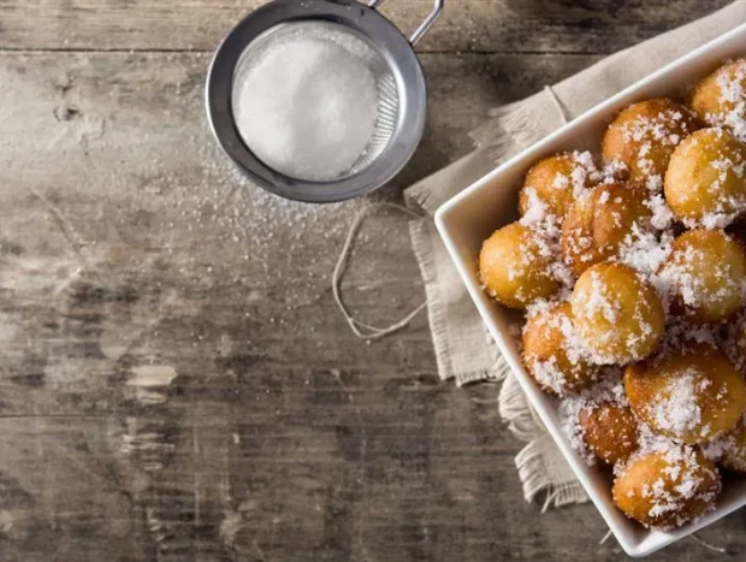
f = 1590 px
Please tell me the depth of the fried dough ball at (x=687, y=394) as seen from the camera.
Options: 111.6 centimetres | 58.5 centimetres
58.5 centimetres
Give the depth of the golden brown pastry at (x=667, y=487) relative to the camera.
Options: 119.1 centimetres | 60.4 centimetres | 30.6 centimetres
60.4 centimetres
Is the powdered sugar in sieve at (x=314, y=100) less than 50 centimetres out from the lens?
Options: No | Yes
No
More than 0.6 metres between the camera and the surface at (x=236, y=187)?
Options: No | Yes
Yes
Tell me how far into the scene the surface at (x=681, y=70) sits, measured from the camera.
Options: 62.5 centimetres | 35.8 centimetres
62.5 centimetres
